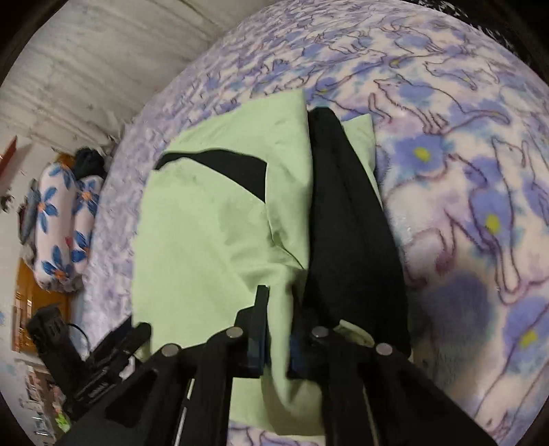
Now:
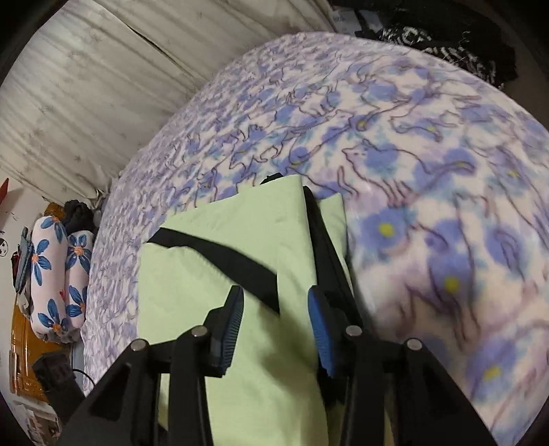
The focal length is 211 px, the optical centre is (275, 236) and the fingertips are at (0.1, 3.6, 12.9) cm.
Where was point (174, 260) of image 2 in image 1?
[175, 177]
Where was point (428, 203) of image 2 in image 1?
[465, 138]
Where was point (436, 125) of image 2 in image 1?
[471, 77]
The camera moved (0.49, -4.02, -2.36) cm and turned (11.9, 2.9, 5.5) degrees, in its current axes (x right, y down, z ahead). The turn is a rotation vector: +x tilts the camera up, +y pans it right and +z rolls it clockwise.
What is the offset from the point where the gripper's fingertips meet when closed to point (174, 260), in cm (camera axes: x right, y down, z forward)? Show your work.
Match in image 1: (175, 177)
Lens distortion: too large to triangulate
Estimated depth ≈ 22.9 cm
Right of the camera ≈ -12.0 cm
Down from the camera ≈ 2.9 cm
From the fingertips = (right, down, depth) - fingertips = (-12.0, 2.9, 22.9) - (0.1, 3.6, 12.9) = (-12.1, -0.7, 10.0) cm
Would closing now pinch that exact spot? no
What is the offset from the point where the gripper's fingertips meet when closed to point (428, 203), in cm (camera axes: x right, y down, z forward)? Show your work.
Match in image 1: (465, 138)
Lens distortion: too large to triangulate
Estimated depth ≈ 14.7 cm
Right of the camera ≈ 13.4 cm
Down from the camera ≈ -2.8 cm
From the fingertips = (right, down, depth) - fingertips = (13.4, -2.8, 14.7) - (0.1, 3.6, 12.9) = (13.3, -6.4, 1.8) cm
Would closing now pinch that exact spot? no
